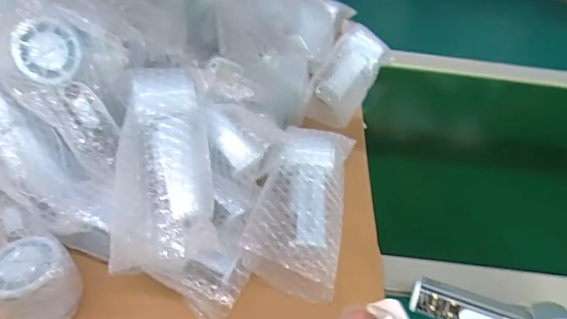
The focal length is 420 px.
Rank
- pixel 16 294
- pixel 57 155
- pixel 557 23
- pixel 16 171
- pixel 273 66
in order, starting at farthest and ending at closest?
pixel 557 23 → pixel 273 66 → pixel 57 155 → pixel 16 171 → pixel 16 294

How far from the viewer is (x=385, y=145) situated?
142.3 centimetres

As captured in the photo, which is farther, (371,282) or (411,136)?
(411,136)

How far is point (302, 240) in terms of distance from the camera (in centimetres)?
38.9

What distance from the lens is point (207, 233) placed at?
1.226 feet

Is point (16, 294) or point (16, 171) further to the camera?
point (16, 171)

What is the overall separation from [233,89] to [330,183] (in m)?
0.144

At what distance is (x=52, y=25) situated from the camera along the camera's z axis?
0.356 metres

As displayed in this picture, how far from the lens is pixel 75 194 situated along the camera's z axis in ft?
1.230

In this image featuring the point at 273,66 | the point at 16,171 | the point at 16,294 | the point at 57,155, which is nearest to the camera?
the point at 16,294

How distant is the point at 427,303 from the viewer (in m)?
0.387

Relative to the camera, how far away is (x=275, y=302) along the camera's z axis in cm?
41.6

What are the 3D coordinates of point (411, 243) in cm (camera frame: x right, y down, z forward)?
(42.9, 28.2, 139.2)

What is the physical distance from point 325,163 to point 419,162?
100.3 cm

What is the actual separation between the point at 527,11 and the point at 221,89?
1102 millimetres

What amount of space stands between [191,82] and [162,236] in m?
0.155

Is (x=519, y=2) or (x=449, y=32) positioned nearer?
(x=519, y=2)

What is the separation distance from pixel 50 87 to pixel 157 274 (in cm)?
19.3

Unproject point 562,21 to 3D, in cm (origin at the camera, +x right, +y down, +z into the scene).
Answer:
(73.7, -36.4, 110.1)

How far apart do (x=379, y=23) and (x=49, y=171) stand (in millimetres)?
1332

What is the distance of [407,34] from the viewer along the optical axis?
4.811 ft

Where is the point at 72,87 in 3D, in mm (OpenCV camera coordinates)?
(-192, -66, 379)

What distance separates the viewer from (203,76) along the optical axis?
0.431 metres
